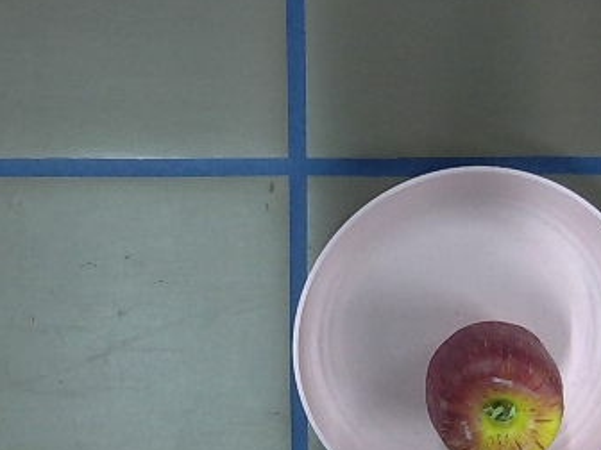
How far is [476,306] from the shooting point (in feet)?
1.548

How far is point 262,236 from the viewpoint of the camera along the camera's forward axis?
47.4cm

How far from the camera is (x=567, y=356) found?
1.554 ft

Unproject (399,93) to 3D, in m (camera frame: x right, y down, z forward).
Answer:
(0.055, -0.073, 0.458)

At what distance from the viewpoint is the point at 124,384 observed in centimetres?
49.0

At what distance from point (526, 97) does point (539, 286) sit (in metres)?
0.108

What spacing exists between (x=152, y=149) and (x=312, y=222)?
98mm

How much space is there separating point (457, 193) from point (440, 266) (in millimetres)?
44

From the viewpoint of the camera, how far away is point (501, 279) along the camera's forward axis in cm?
46.9

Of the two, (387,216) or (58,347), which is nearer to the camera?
(387,216)

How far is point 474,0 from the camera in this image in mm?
449

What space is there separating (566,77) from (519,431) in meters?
0.195

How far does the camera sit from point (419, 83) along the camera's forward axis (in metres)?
0.457

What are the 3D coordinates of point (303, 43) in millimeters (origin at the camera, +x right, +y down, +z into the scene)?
(2, -100, 456)

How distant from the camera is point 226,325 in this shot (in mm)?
483

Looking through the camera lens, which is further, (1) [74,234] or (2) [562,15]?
(1) [74,234]

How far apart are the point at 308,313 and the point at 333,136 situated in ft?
0.328

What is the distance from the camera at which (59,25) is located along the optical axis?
1.507ft

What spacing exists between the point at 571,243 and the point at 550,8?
0.432ft

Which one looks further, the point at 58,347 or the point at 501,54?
the point at 58,347

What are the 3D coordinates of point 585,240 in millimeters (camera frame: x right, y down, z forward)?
(159, 9, 455)
